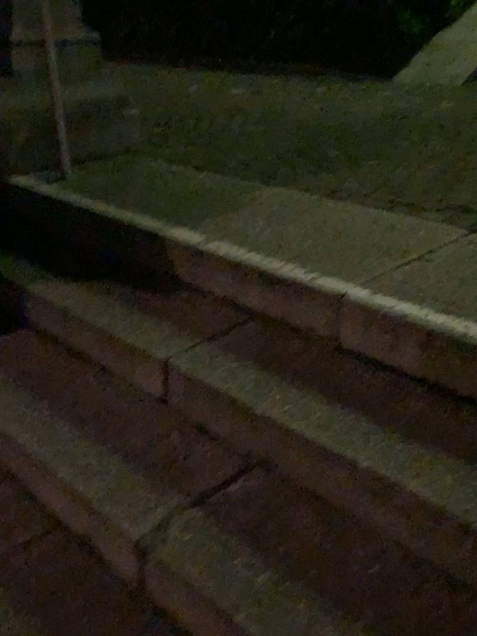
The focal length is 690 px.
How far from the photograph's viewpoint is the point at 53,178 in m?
2.78

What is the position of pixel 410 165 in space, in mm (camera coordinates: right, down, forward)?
(712, -632, 2814)

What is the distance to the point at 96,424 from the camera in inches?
68.1

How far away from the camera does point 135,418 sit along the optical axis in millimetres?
1686

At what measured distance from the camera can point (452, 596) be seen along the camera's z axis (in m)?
1.18

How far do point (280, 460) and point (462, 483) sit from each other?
15.4 inches

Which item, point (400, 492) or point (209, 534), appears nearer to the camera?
point (400, 492)

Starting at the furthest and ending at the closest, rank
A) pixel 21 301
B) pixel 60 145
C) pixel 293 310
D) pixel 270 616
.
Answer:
pixel 60 145
pixel 21 301
pixel 293 310
pixel 270 616

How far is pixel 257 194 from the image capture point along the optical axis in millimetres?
2340

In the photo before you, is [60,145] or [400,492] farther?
[60,145]

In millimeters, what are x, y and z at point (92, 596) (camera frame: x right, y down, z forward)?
(-296, 565, 1423)

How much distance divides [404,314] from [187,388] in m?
0.55

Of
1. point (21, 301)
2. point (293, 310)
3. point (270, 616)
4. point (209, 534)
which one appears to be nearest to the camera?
point (270, 616)

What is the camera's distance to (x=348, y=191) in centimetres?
249

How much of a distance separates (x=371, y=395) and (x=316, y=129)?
223 centimetres

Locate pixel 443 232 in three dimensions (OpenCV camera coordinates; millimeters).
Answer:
(599, -248, 1999)

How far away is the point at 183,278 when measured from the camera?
2015 millimetres

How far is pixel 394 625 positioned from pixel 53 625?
66 cm

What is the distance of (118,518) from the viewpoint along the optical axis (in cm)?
146

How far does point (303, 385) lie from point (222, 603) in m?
0.51

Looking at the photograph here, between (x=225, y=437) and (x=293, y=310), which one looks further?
(x=293, y=310)

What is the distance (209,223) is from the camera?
2.19 metres

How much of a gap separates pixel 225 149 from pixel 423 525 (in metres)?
2.21
